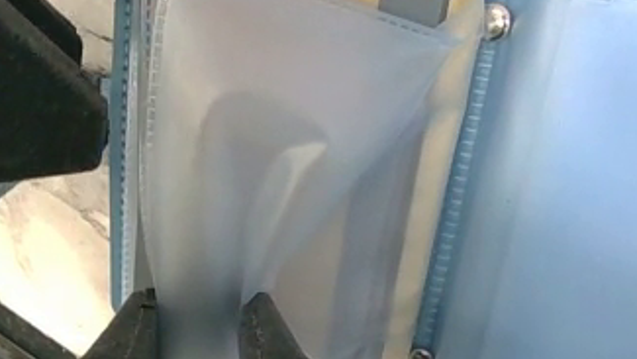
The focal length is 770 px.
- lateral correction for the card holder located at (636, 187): right
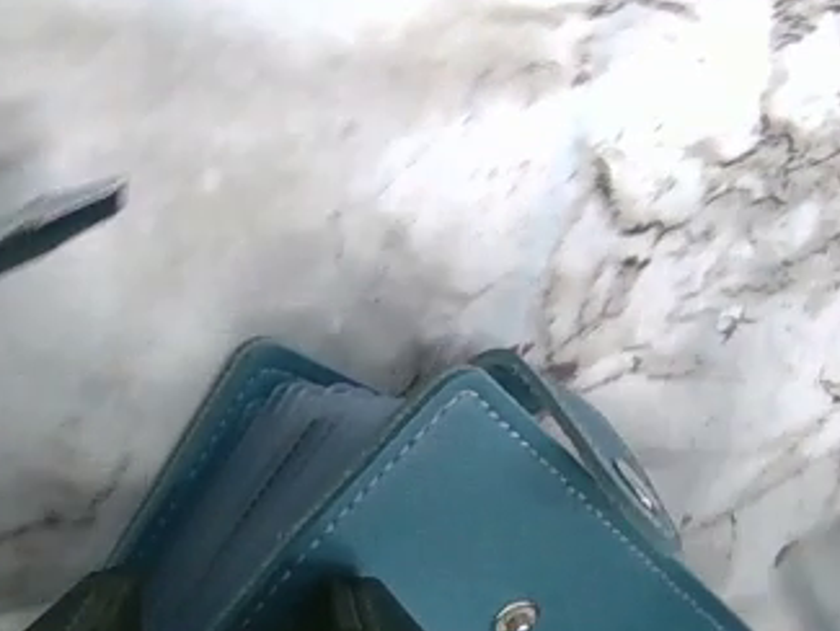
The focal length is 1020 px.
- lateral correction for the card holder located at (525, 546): right
